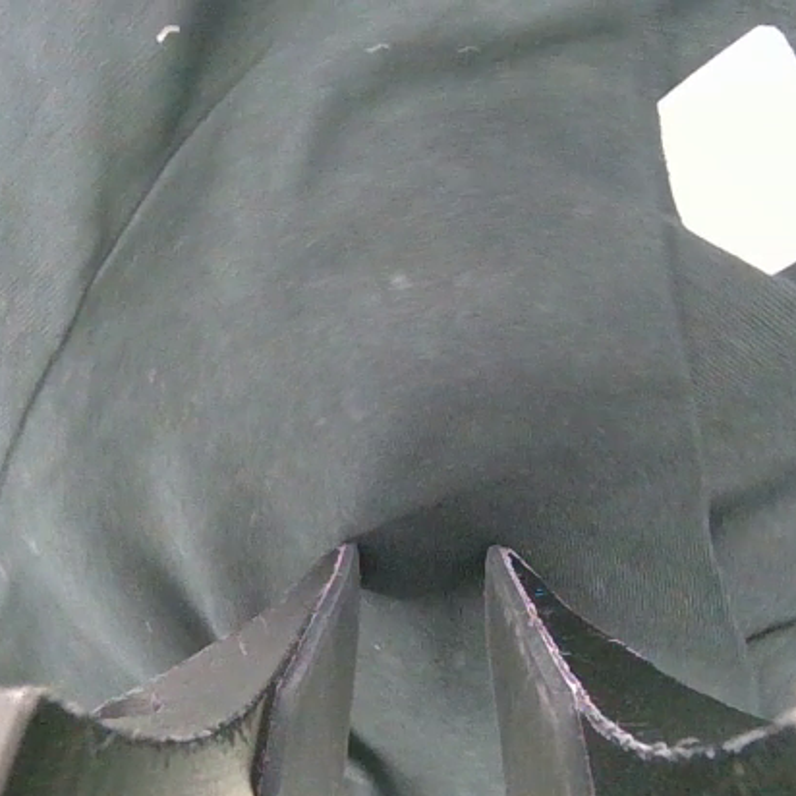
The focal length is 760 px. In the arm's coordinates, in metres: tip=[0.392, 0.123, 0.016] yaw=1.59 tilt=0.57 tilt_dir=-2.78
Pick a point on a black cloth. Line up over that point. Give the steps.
Black cloth: at (190, 310)
Spot straight below the gripper: (419, 567)
Gap right in the image: about -0.044 m
Gap up in the image: about 0.049 m
Image right, in the arm's axes = (cos(yaw), sin(yaw)) = (cos(1.59), sin(1.59)) = (-0.019, 1.000)
Image up, in the arm's axes = (-sin(yaw), cos(yaw)) = (-1.000, -0.019)
Move = gap right * image right + gap up * image up = -0.044 * (-0.019, 1.000) + 0.049 * (-1.000, -0.019) = (-0.048, -0.045) m
Target = tip + move = (0.392, 0.123) + (-0.048, -0.045) = (0.344, 0.078) m
Distance to move = sqrt((-0.048)^2 + (-0.045)^2) = 0.066 m
Lined up before moving (within 0.02 m)? 0.066 >= 0.02, so no
